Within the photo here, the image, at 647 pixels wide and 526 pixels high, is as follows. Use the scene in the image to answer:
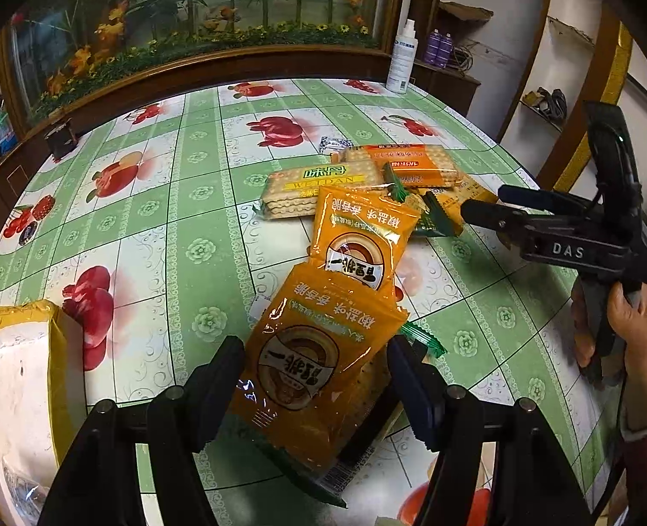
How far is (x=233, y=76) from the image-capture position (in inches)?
33.33

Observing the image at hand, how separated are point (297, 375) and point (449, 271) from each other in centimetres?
14.2

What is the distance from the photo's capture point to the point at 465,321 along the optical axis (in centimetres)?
16.4

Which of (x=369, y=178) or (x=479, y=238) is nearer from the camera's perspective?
(x=369, y=178)

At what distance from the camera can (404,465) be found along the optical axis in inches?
4.26

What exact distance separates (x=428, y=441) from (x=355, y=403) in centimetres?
5.2

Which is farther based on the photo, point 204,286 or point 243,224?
point 243,224

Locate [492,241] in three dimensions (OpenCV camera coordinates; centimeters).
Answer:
(16.2, -2.2, 21.6)

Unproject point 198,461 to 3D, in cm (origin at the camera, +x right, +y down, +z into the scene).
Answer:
(-6.5, 10.4, 9.8)

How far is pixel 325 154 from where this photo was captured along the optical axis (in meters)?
0.26

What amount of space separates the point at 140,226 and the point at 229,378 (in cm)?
17.1

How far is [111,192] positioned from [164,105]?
0.814ft

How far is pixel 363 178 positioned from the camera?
17.3 centimetres

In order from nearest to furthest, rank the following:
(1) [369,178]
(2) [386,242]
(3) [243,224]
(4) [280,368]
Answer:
(4) [280,368], (2) [386,242], (1) [369,178], (3) [243,224]

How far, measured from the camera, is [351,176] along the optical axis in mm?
178

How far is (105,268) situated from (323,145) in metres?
0.24

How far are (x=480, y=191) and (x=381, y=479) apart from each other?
26.0cm

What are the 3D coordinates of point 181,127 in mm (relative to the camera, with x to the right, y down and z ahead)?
(-192, -188, 290)

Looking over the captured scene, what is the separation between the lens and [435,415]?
0.07m

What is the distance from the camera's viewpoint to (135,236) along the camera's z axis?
0.18m

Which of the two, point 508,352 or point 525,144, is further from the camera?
point 525,144

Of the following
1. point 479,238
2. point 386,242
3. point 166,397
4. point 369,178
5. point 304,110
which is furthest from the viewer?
point 304,110

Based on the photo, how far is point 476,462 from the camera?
1.67 inches
